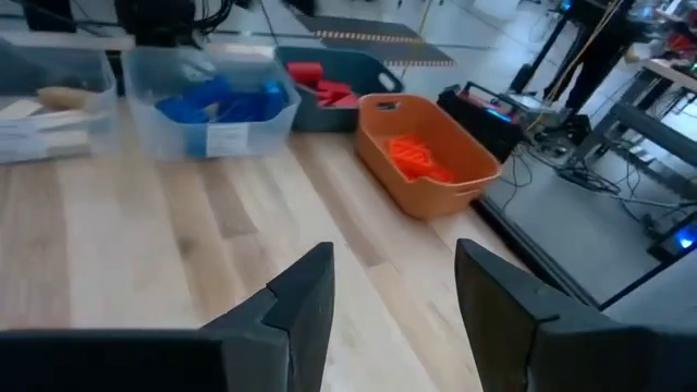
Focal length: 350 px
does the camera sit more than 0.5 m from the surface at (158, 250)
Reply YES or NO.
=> NO
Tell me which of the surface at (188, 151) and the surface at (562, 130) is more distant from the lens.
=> surface at (562, 130)
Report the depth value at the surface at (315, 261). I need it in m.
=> 0.090
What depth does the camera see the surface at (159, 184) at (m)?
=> 0.406
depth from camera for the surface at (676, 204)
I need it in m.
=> 2.842
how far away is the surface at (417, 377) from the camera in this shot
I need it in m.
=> 0.328
